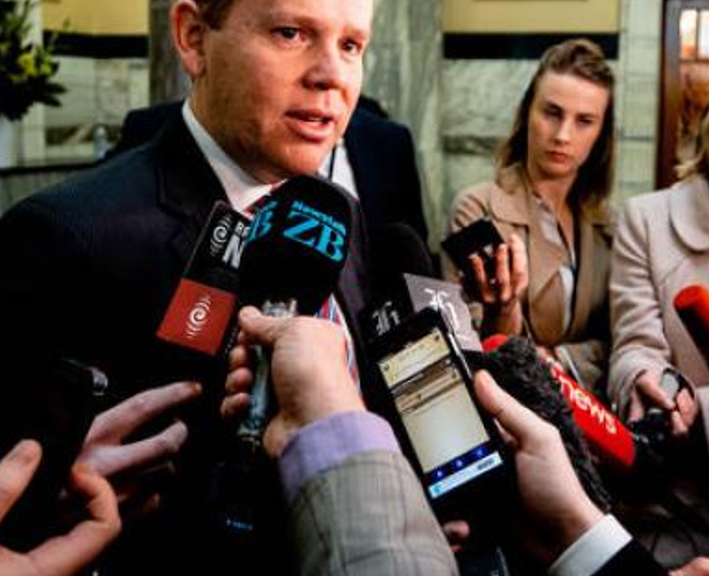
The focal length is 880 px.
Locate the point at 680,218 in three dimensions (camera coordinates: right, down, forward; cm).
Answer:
(73, -15, 191)

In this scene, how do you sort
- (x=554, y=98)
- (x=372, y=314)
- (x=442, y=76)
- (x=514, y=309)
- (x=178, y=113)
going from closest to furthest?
1. (x=372, y=314)
2. (x=178, y=113)
3. (x=514, y=309)
4. (x=554, y=98)
5. (x=442, y=76)

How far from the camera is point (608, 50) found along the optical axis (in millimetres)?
5742

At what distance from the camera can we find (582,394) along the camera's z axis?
1.24 metres

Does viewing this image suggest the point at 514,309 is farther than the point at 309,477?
Yes

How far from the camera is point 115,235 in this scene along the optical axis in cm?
122

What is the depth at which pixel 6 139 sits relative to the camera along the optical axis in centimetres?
478

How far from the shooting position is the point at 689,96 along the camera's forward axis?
5741 millimetres

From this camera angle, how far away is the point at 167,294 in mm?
1231

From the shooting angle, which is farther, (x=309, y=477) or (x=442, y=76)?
(x=442, y=76)

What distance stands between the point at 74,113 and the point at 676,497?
6555 millimetres

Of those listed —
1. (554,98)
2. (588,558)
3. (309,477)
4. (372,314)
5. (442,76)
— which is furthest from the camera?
(442,76)

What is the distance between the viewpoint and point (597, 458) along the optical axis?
1.26m

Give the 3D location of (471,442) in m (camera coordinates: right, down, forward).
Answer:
(0.11, 0.15, 0.86)

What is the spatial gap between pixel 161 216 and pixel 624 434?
2.47 ft

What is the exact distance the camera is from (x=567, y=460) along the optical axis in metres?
0.91

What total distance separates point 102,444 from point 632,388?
1.11 metres

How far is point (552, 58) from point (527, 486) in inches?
67.1

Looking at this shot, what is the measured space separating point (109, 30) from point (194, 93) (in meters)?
6.45

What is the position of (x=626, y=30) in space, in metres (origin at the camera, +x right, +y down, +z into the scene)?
(1.83, -1.73, 5.67)

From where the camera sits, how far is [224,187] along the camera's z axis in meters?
1.32

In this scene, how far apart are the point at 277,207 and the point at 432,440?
28cm
